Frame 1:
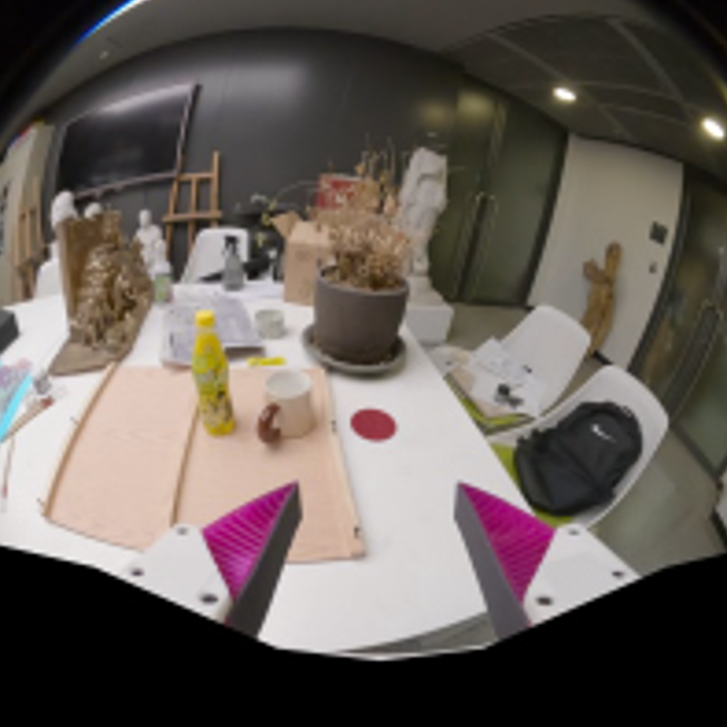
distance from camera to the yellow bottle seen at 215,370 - 46.8 cm
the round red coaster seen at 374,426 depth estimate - 62.2 cm
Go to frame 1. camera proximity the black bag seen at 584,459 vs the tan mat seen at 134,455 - the tan mat
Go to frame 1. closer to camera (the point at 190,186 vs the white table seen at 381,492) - the white table seen at 381,492
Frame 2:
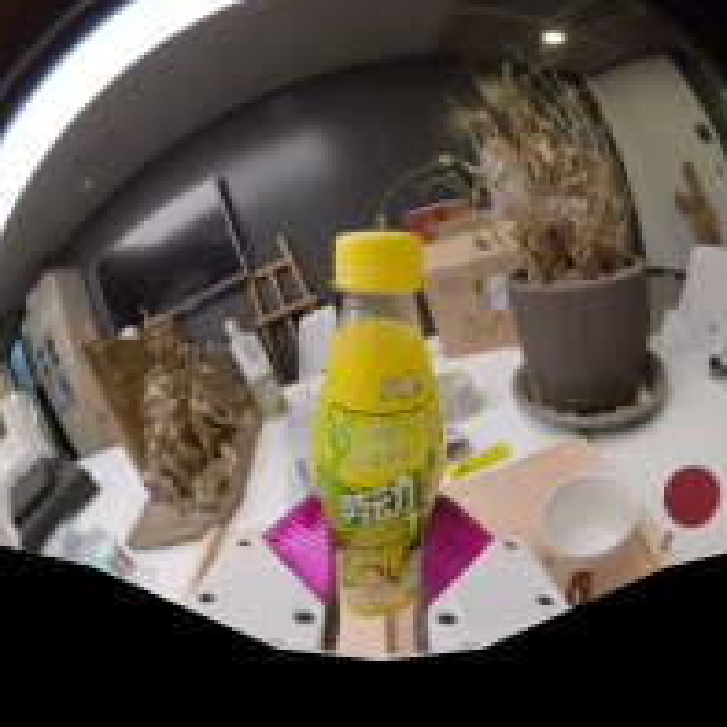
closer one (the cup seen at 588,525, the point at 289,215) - the cup seen at 588,525
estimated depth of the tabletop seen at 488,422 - 48.1 cm
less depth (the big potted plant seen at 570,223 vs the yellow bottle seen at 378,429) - the yellow bottle
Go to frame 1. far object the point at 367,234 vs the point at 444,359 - the point at 444,359
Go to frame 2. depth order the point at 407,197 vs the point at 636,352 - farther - the point at 407,197
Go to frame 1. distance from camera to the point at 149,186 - 189.4 cm
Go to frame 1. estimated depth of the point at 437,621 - 30.3 cm
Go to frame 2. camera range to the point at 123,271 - 214.2 cm
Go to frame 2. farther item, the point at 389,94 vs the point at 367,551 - the point at 389,94
